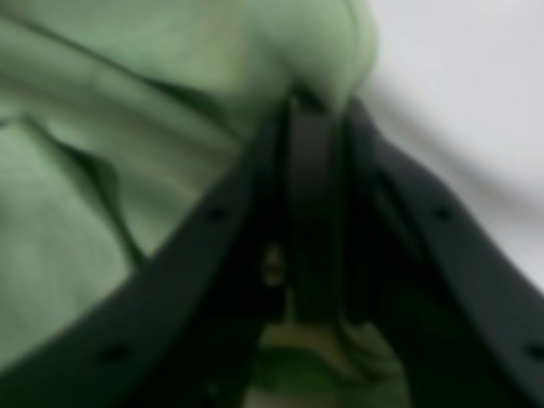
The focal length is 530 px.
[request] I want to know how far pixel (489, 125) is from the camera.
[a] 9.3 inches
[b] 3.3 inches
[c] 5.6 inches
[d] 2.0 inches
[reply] c
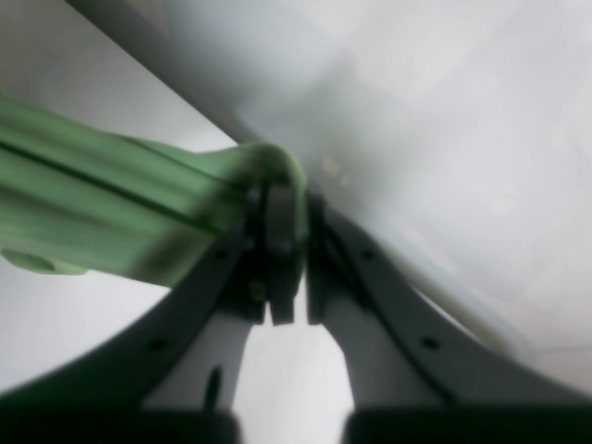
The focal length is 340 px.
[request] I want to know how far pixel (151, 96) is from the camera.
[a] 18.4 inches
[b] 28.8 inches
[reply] a
